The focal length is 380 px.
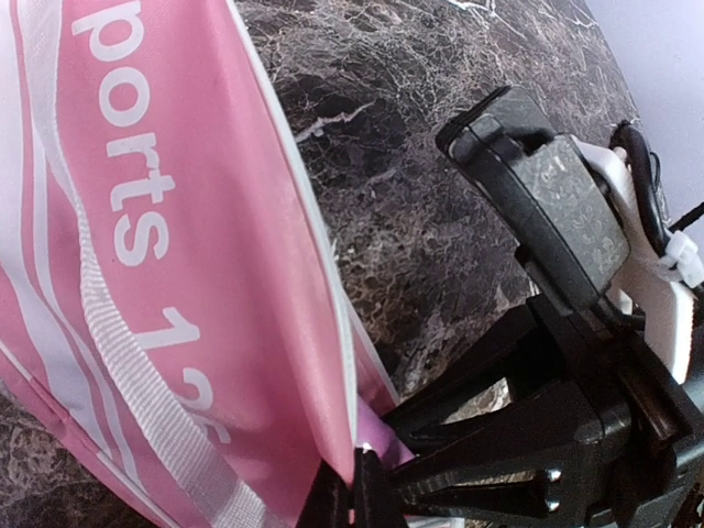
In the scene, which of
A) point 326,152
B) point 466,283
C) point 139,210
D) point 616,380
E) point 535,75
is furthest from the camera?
point 535,75

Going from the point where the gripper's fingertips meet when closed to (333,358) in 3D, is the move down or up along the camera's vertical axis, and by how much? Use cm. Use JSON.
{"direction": "up", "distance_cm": 3.3}

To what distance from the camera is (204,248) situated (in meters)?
0.111

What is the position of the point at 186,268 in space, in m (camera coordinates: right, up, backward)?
(-0.048, -0.001, -0.110)

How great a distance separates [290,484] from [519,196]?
112 mm

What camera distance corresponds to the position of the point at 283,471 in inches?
4.45

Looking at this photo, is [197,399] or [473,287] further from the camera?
[473,287]

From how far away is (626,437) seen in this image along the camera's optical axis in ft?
0.250

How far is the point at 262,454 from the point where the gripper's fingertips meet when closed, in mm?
37

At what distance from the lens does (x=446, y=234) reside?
0.181 metres

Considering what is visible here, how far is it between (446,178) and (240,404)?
0.145 meters

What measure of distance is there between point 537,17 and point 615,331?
362mm

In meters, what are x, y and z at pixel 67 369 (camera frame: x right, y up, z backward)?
(-0.088, -0.033, -0.096)

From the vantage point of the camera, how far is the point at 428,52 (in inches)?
7.80

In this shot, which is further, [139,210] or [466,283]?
[466,283]

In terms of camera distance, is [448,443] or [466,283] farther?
[466,283]

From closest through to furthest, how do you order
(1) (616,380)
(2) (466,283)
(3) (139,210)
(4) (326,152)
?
(1) (616,380) < (3) (139,210) < (4) (326,152) < (2) (466,283)

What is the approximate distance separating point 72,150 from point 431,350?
0.551 feet

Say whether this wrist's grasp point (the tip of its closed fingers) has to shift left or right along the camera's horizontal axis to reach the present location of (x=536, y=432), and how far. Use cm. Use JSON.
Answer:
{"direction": "right", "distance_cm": 5.0}

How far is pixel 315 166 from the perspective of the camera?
0.152m

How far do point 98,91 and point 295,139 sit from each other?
0.265 feet

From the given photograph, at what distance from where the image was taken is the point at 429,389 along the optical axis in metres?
0.132

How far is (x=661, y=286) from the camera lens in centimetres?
7.2

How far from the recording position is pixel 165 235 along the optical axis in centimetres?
11.0

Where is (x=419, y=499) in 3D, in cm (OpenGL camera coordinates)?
(2.7, -8.1, -11.2)

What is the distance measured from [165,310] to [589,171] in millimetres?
121

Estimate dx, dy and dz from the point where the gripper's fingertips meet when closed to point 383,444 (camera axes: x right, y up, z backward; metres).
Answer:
(0.012, -0.008, -0.028)
